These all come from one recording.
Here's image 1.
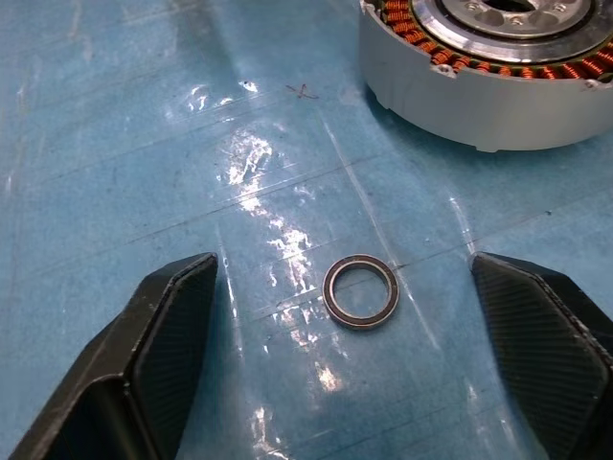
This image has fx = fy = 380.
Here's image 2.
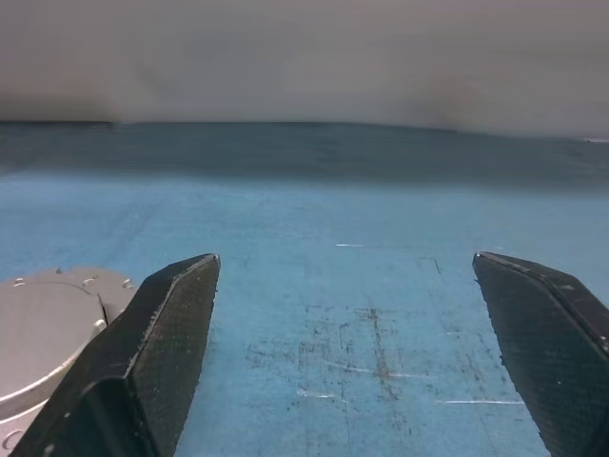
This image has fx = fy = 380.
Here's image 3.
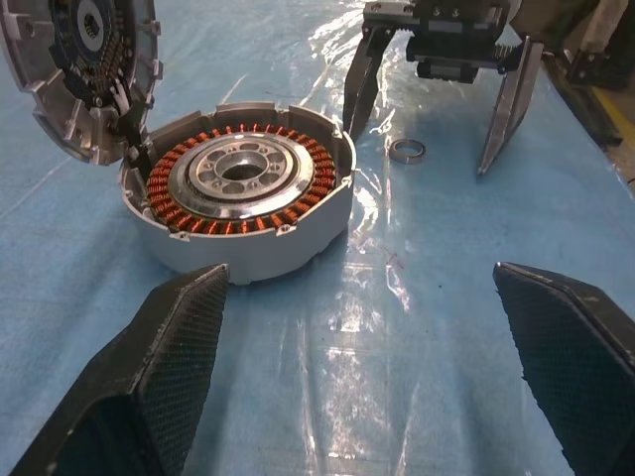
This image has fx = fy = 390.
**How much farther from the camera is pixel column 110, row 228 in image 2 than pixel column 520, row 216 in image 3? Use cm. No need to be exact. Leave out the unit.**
9

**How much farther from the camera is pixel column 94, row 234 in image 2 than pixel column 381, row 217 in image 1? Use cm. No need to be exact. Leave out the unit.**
15

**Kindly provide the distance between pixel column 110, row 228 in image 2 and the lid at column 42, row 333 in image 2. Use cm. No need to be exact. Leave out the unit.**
15

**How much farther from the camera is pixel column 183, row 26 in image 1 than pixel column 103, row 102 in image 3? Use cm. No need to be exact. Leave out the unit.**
3

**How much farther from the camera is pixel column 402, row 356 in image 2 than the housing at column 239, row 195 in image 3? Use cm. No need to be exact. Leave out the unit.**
4

